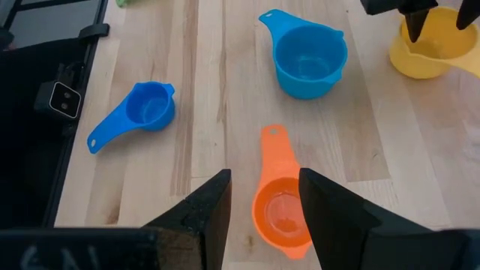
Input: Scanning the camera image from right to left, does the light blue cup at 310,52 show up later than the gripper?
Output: no
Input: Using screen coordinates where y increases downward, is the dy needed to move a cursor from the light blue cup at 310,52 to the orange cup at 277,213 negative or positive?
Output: positive
